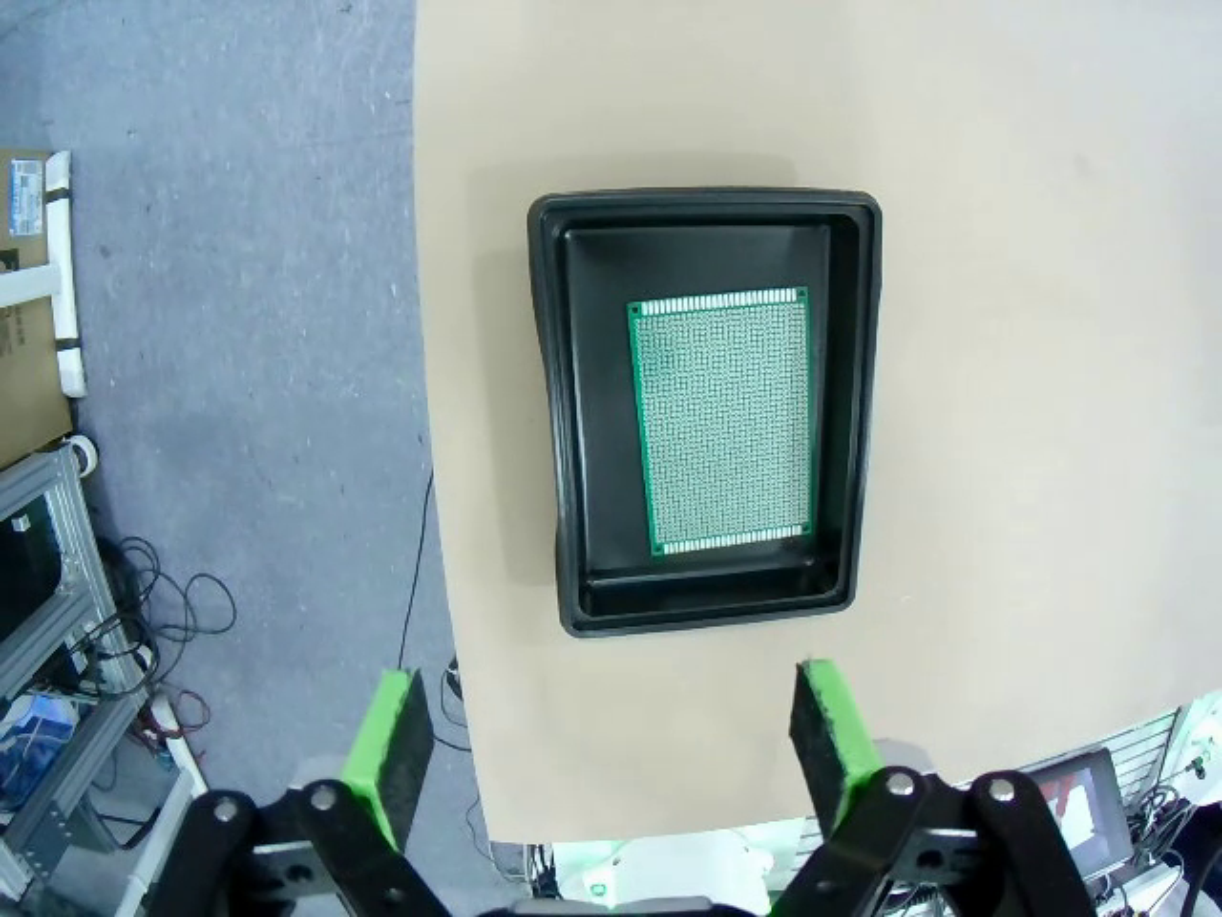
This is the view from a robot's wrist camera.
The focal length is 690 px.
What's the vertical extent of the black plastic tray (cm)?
3.4 cm
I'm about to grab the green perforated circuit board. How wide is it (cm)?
8.0 cm
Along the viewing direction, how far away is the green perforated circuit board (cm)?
29.8 cm
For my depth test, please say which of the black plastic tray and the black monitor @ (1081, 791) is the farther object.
The black monitor
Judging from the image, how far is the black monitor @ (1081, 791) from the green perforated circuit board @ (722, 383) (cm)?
71.4 cm
